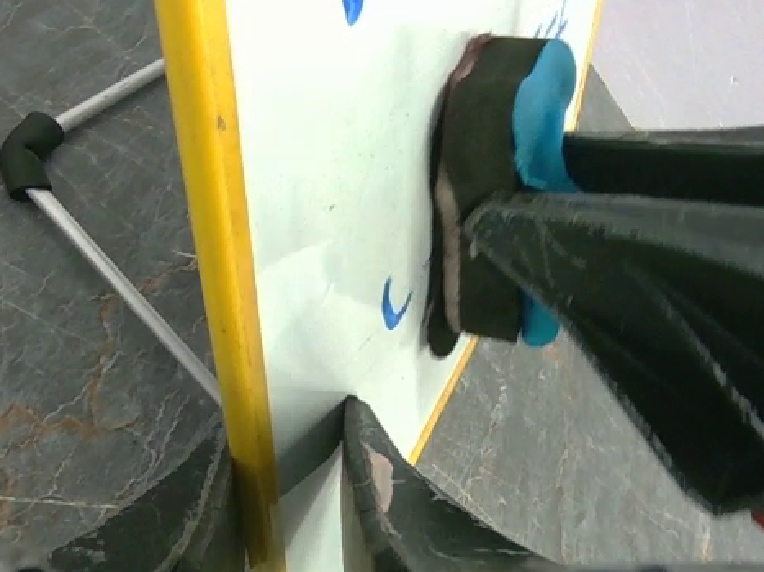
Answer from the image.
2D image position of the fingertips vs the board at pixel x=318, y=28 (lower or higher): Lower
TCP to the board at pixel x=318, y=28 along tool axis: 7 mm
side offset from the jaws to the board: Right: 4 mm
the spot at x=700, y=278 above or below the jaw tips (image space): Above
